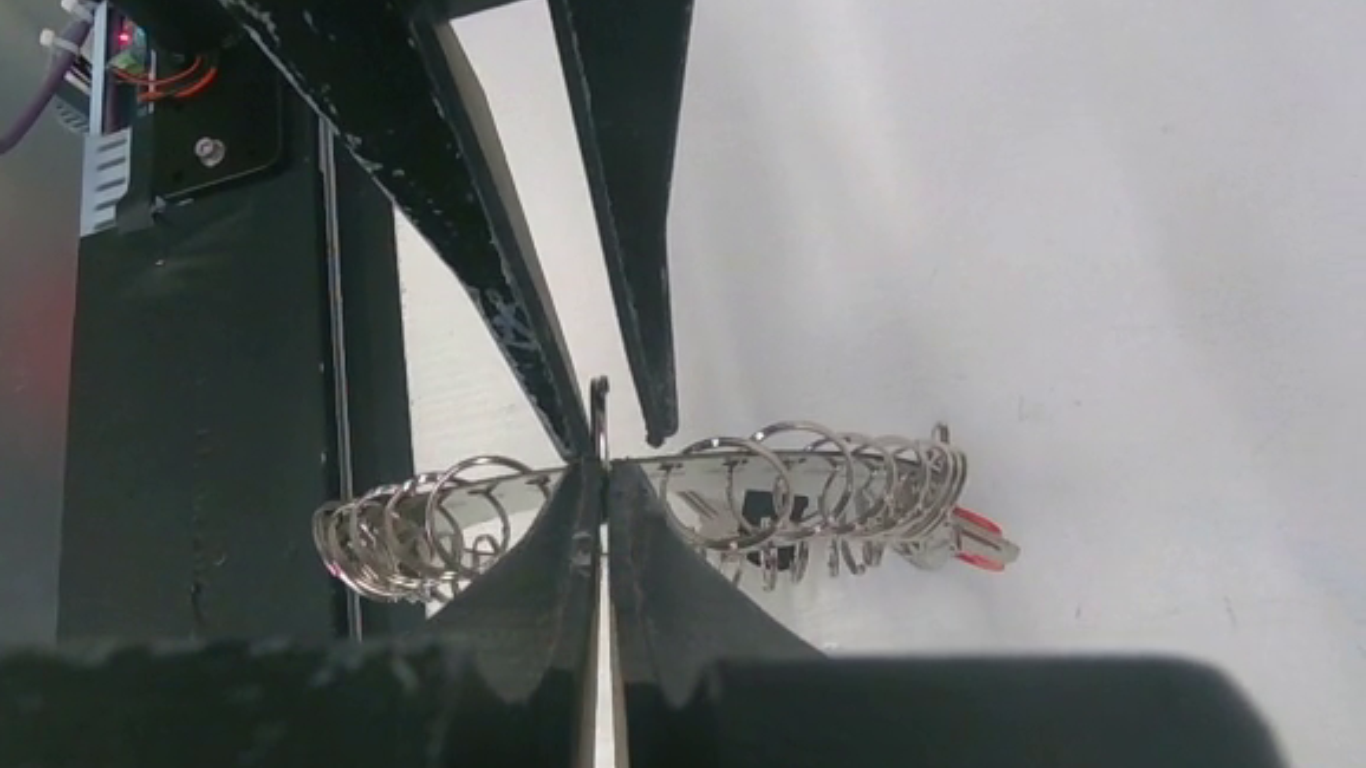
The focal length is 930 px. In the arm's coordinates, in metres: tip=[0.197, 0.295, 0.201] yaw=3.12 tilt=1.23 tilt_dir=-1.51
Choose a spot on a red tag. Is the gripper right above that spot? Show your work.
Red tag: at (984, 551)
Going straight down, the gripper lands at: (737, 599)
Error right in the image ≈ 0.083 m
Error up in the image ≈ 0.014 m
Image right, in the arm's axes = (cos(yaw), sin(yaw)) = (cos(3.12), sin(3.12)) = (-1.000, 0.022)
Image up, in the arm's axes = (-sin(yaw), cos(yaw)) = (-0.022, -1.000)
Move = error right · image right + error up · image up = 0.083 · (-1.000, 0.022) + 0.014 · (-0.022, -1.000) = (-0.083, -0.012) m
Target = tip + move = (0.197, 0.295) + (-0.083, -0.012) = (0.114, 0.283) m
Distance to move = √((-0.083)² + (-0.012)²) = 0.084 m
Lined up (within 0.02 m)? 0.084 ≥ 0.02, so no
